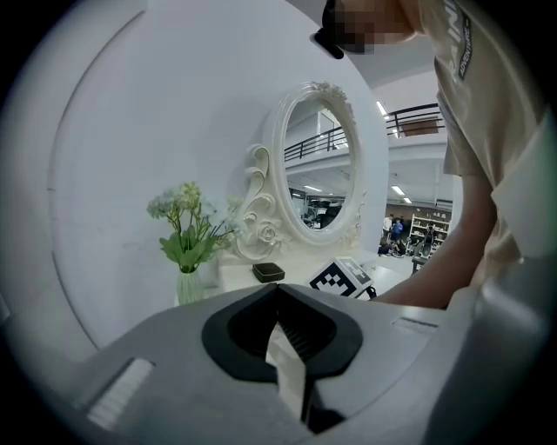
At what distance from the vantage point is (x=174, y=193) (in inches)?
6.71

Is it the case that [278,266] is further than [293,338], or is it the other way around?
[278,266]

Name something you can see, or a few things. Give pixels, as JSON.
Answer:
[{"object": "mirror", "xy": [322, 169]}]

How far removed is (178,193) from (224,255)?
21.3 centimetres

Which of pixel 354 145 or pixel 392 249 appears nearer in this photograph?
pixel 354 145

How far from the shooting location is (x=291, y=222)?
16.17 inches

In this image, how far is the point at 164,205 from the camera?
17.6cm

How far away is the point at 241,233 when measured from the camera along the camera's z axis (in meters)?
0.259

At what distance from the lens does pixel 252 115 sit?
34.2cm

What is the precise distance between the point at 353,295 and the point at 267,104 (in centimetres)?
55.6

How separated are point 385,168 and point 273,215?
1210mm

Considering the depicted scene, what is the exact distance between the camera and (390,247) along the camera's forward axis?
16.258 feet

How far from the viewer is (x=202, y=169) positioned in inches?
12.12

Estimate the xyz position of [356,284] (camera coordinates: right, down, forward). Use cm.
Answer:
(10.9, 9.1, 16.2)

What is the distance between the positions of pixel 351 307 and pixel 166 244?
26.4 centimetres

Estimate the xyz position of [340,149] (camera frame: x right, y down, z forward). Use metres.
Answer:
(0.312, -0.369, 0.591)

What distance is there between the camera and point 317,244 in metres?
0.491

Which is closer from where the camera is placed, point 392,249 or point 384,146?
point 384,146
